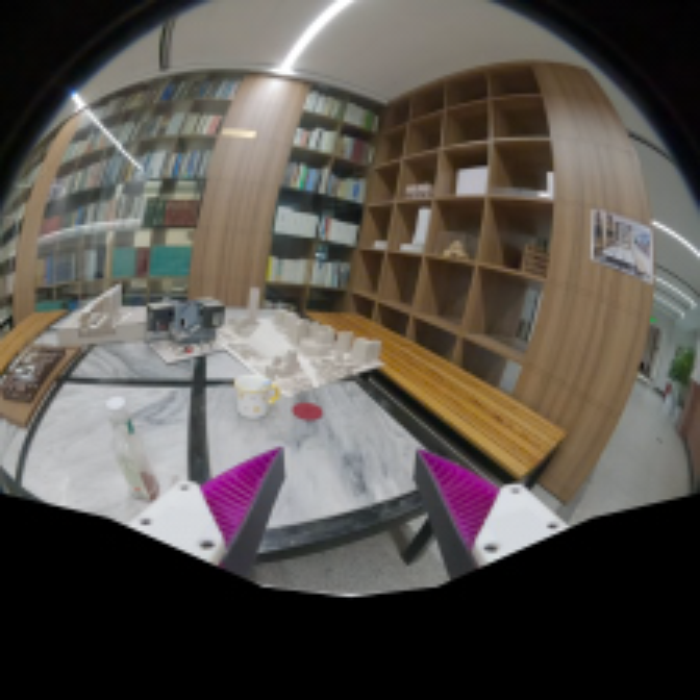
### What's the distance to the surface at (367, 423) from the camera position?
The camera is 78.3 cm from the surface at (367, 423).

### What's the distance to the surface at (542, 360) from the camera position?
The camera is 121.4 cm from the surface at (542, 360).

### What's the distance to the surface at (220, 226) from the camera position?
The camera is 215.5 cm from the surface at (220, 226).

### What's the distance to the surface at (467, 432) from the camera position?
The camera is 95.1 cm from the surface at (467, 432).

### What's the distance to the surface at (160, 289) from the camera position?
The camera is 242.9 cm from the surface at (160, 289).

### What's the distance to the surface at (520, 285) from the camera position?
The camera is 184.7 cm from the surface at (520, 285).

